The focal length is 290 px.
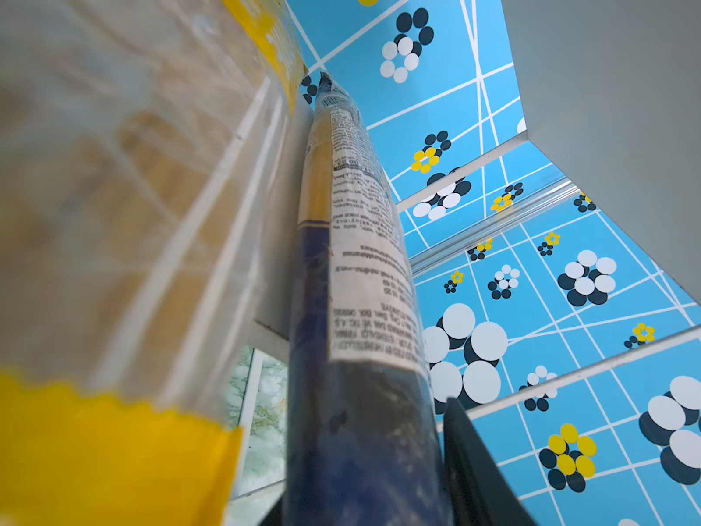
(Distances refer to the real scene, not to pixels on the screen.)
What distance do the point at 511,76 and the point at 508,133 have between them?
0.342ft

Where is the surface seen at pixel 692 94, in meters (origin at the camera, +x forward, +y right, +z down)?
(0.081, 0.118, -0.055)

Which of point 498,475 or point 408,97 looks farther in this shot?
point 408,97

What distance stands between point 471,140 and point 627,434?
0.544m

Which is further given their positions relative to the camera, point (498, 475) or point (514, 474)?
point (514, 474)

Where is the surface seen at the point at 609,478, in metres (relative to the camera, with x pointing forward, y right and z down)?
(0.447, 0.428, 0.335)

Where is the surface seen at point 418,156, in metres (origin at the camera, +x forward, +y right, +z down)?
(0.506, 0.124, -0.180)

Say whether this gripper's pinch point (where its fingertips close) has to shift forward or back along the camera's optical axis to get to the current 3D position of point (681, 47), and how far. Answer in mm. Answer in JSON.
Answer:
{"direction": "back", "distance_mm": 18}

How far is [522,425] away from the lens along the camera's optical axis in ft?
1.768

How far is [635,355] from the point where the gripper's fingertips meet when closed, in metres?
0.137

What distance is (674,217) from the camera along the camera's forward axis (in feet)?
0.385

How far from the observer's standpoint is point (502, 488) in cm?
5.9

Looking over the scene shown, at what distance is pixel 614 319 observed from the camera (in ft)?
1.650

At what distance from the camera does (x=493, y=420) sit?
1.871 feet

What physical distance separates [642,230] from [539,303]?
508mm

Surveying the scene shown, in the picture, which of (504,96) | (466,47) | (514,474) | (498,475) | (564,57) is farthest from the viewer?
(514,474)

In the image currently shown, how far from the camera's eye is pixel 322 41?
34.8cm

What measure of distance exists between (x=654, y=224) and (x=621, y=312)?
52.5 cm

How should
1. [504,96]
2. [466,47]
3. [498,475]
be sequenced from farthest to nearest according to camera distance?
1. [504,96]
2. [466,47]
3. [498,475]

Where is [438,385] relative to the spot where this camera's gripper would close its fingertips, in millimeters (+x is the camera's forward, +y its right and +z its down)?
(552, 187, 207)

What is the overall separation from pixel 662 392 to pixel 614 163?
0.545m

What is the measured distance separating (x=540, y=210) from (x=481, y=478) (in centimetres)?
72.6

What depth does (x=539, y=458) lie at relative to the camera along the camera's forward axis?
1.672 ft

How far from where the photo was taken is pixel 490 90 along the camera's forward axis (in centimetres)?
42.0

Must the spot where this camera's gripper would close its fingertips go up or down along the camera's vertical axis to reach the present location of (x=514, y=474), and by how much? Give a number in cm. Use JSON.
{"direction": "down", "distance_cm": 31.9}

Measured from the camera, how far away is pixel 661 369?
444mm
